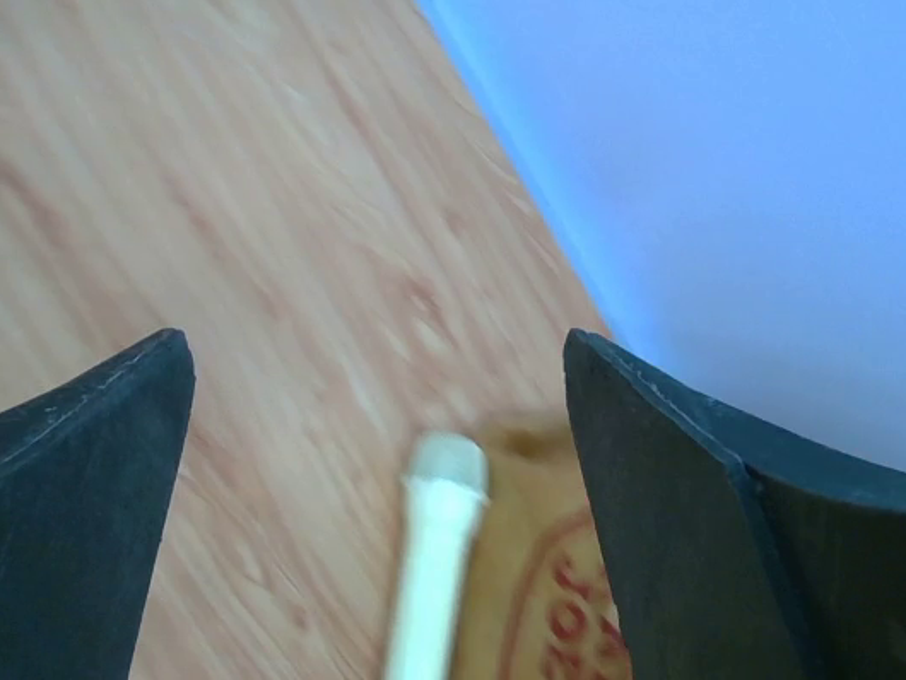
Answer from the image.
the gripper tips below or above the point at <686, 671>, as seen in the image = above
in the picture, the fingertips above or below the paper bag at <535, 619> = above
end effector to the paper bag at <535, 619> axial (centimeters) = 2.1
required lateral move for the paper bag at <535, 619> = right
